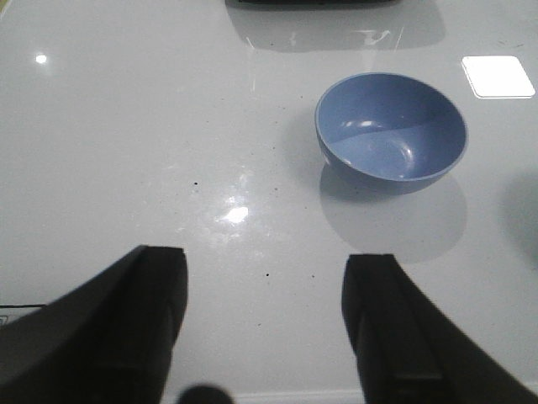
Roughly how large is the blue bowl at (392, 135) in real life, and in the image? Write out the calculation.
True size ≈ 13.0 cm
Edge pixels: (315, 114), (463, 151)
Size in the image = √((463 - 315)² + (151 - 114)²) = 153 px
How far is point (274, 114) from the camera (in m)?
0.456
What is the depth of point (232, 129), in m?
0.443
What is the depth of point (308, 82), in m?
0.487
